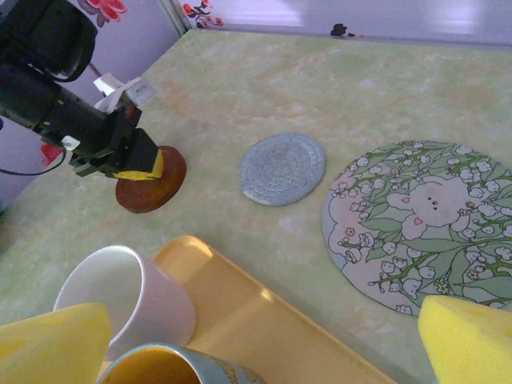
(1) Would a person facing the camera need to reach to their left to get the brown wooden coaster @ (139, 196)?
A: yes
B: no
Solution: B
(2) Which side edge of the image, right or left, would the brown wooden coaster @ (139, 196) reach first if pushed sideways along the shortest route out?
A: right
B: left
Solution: B
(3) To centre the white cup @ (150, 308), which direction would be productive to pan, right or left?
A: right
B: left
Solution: B
